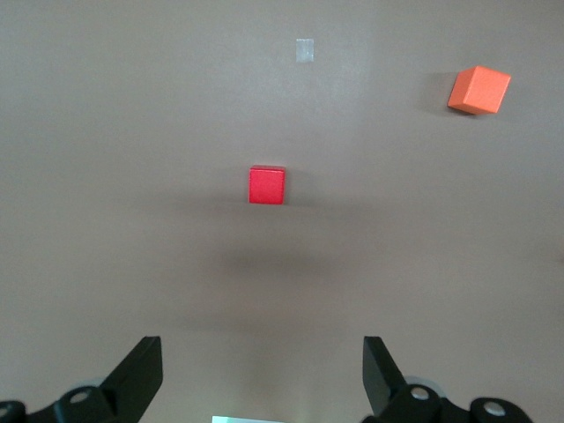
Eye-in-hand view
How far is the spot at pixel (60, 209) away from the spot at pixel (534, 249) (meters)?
0.760 m.
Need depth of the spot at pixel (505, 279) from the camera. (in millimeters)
560 mm.
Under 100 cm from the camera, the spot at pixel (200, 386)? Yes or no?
Yes.
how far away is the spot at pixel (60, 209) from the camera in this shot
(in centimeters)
53.4 cm.
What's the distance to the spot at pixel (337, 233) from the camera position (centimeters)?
54.2 cm.
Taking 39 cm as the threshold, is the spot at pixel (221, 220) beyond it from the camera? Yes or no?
Yes.
